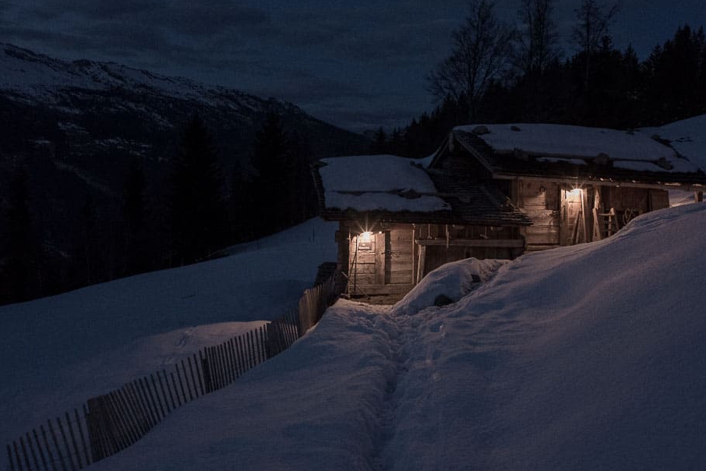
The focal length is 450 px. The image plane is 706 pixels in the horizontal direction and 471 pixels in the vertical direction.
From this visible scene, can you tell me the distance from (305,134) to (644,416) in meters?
68.5

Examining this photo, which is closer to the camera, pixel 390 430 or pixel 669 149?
pixel 390 430

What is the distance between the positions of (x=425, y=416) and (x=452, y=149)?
15500 millimetres

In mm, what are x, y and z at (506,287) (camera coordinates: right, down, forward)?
(3491, 1173, 10094)

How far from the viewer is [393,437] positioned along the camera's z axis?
224 inches

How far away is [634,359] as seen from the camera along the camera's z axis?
4.99 m

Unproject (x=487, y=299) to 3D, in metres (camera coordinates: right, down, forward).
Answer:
(2.92, 1.39, 9.68)

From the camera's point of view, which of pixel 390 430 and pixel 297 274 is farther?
pixel 297 274

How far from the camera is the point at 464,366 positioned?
6923mm

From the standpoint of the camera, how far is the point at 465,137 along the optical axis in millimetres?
18569

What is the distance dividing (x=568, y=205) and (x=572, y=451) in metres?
15.1

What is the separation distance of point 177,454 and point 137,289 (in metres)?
18.9

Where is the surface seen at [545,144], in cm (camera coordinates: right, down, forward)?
(776, -364, 1792)

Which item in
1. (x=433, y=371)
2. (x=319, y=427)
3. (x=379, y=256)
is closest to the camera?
(x=319, y=427)

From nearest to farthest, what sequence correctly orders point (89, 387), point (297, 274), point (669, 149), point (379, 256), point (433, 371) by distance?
point (433, 371)
point (89, 387)
point (379, 256)
point (669, 149)
point (297, 274)

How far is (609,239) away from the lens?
10.4 meters

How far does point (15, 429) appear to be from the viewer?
926 cm

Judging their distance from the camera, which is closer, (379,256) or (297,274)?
(379,256)

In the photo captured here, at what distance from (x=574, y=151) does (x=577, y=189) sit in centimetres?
159

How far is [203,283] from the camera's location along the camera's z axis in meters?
23.1

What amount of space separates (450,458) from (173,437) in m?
3.60

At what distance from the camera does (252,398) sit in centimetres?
704

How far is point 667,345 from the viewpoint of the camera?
4.88 meters
